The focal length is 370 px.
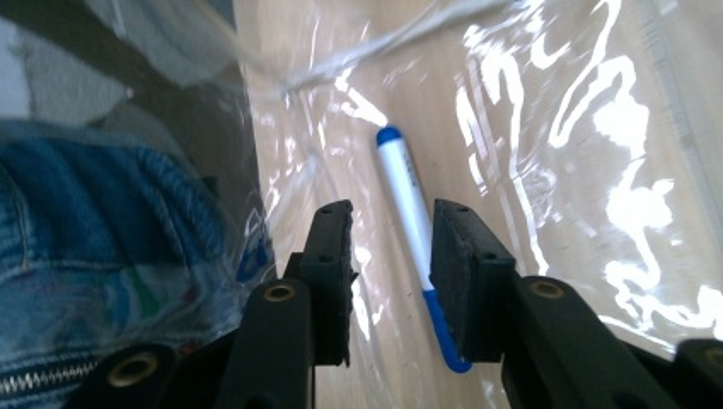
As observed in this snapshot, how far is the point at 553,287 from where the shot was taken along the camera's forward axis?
70mm

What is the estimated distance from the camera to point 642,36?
0.629 feet

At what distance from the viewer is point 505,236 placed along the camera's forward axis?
201 mm

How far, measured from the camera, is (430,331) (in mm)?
207

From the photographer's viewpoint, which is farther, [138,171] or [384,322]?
[138,171]

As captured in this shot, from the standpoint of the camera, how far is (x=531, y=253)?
0.653 feet

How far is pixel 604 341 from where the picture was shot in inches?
2.21

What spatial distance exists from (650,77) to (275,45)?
20.6cm

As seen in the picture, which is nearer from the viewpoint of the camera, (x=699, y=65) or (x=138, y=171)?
(x=699, y=65)

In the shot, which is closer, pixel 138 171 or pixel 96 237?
pixel 96 237

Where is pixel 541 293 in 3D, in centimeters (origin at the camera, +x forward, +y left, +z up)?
(6.8, -3.3, -1.7)

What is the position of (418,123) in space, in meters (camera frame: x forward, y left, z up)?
(0.209, -0.033, 0.045)

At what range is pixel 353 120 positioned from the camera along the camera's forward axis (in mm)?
215

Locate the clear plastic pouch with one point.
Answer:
(578,128)

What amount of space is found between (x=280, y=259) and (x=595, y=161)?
183mm

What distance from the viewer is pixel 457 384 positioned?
8.07 inches

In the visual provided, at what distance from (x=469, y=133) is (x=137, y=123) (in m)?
0.277

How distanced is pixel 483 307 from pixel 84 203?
0.815 ft
